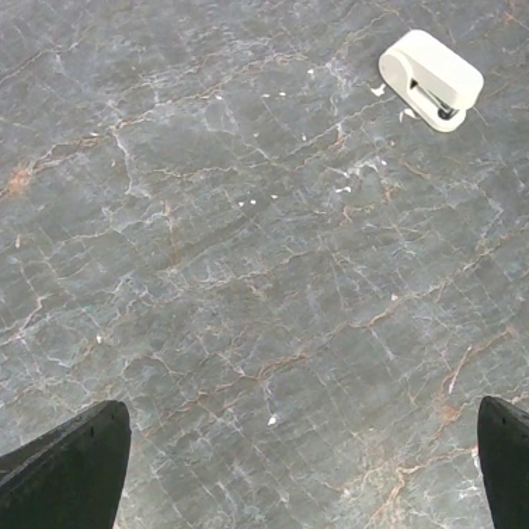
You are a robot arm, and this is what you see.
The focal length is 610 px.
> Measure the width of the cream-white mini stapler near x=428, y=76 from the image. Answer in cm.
4.1
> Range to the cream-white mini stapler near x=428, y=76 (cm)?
37.4
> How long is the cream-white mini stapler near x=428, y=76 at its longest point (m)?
0.061
